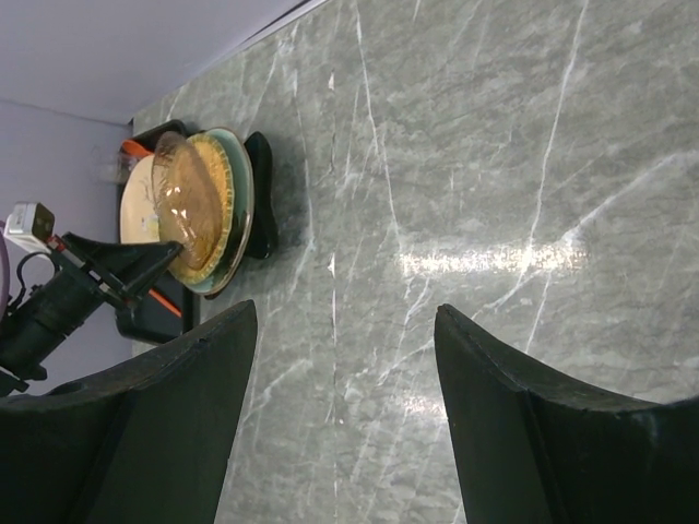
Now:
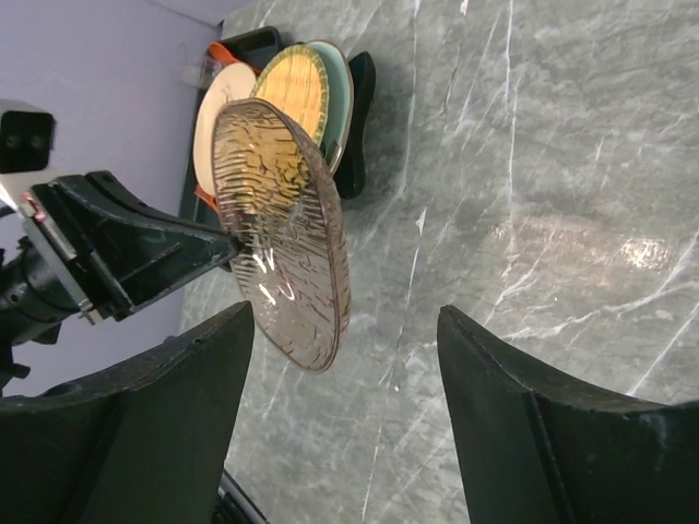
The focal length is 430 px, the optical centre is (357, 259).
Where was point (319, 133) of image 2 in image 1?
[229, 207]
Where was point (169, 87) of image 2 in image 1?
[89, 187]
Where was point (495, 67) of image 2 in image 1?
[363, 128]
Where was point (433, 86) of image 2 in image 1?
[319, 150]
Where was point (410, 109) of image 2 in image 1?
[305, 172]
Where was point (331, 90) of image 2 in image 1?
[233, 168]
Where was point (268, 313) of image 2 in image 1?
hidden
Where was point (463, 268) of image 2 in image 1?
[373, 298]
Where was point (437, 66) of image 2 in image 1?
[320, 133]
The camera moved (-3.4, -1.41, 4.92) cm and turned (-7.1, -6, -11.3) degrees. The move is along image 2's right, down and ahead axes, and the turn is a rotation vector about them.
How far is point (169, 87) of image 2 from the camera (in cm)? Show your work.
Same point in image 1: (89, 187)
Lens distortion: small
Corrected for the turn = (89, 187) rotated by (7.1, 6, 11.3) degrees = (163, 90)
Disparity in x = 163 - 169 = -6 px, too small to triangulate
Depth by eye ~ 73.7 cm
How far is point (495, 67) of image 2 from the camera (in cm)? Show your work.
Same point in image 1: (363, 128)
Lens distortion: small
Corrected for the turn = (363, 128) rotated by (7.1, 6, 11.3) degrees = (442, 74)
Disparity in x = 442 - 495 = -53 px
Pixels from centre = 442 - 357 = 85 px
Depth = (focal length * move right - pixels from centre * move ahead) / disparity = (430 * (-3.4) - 85 * 4.92) / (-53) = (-1462 - 418.2) / (-53) = -1880.2 / (-53) = 35.5 cm
